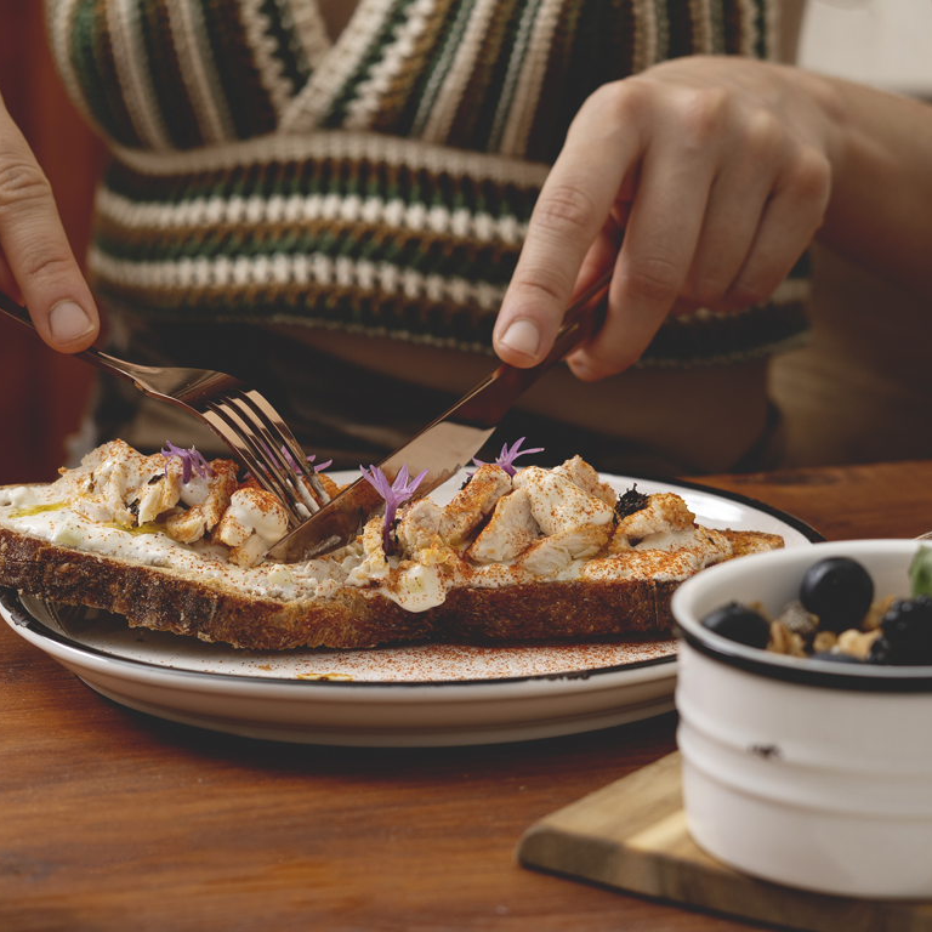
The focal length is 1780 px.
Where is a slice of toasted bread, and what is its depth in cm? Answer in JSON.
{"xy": [293, 606], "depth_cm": 49.9}
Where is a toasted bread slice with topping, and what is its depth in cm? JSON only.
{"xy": [362, 584], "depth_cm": 50.3}
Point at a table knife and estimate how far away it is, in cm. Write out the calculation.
Location: (443, 436)
Endpoints: (279, 561), (609, 290)
Span in the image = √((609 − 279)² + (561 − 290)²) = 427 px
True span ≈ 13.2 cm
Depth = focal length × true span / span in the image = 1780 × 13.2 / 427 = 55.0 cm
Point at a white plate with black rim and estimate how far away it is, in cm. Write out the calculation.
Location: (380, 674)
Endpoints: (13, 630), (814, 536)
Span in the image = √((814 − 13)² + (630 − 536)²) = 806 px
True span ≈ 20.5 cm
Depth = focal length × true span / span in the image = 1780 × 20.5 / 806 = 45.3 cm
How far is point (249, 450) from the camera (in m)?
0.54
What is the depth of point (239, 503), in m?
0.52
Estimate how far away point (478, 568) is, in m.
0.52
